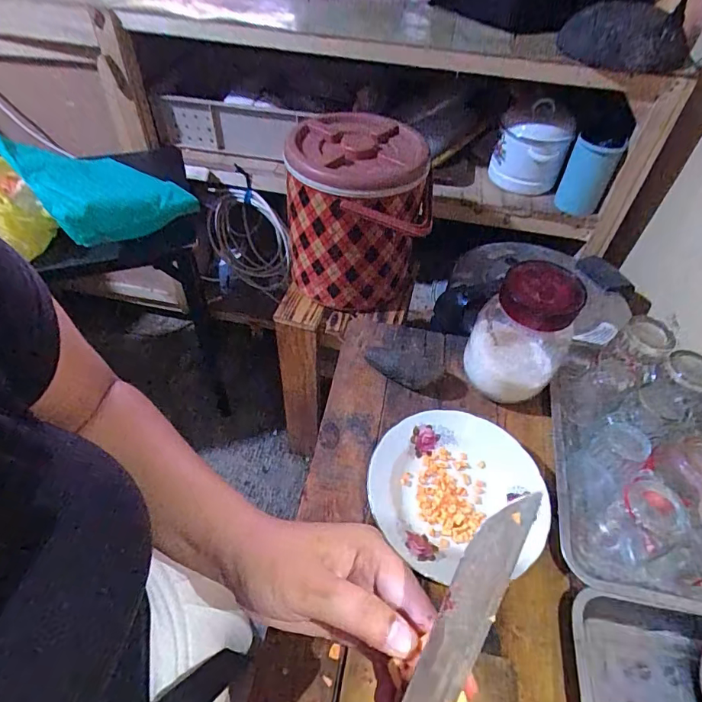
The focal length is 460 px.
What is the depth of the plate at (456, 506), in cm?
58.7
